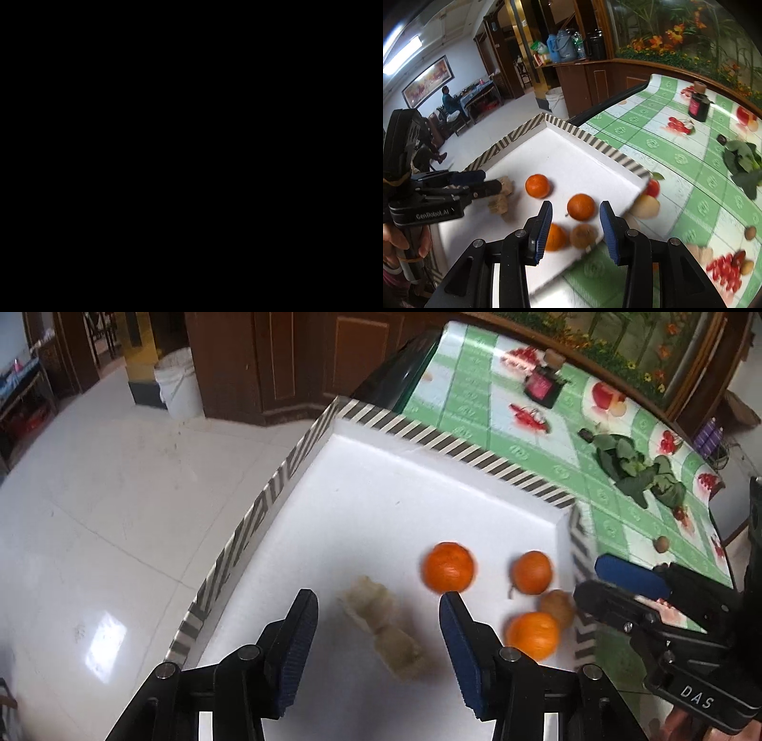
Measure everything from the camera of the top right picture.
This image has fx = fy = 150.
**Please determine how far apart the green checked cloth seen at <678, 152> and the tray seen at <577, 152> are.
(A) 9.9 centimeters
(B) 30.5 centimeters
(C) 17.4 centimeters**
(C) 17.4 centimeters

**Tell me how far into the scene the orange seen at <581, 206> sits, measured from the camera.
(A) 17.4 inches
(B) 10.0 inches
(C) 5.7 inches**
(C) 5.7 inches

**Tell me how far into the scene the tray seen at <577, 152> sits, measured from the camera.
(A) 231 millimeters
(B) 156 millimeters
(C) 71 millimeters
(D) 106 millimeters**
(A) 231 millimeters

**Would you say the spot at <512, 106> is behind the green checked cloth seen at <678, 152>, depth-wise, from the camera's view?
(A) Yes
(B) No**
(A) Yes

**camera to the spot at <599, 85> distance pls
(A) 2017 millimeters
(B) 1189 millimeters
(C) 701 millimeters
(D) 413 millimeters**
(B) 1189 millimeters

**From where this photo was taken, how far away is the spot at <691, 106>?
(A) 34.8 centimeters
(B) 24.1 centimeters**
(B) 24.1 centimeters

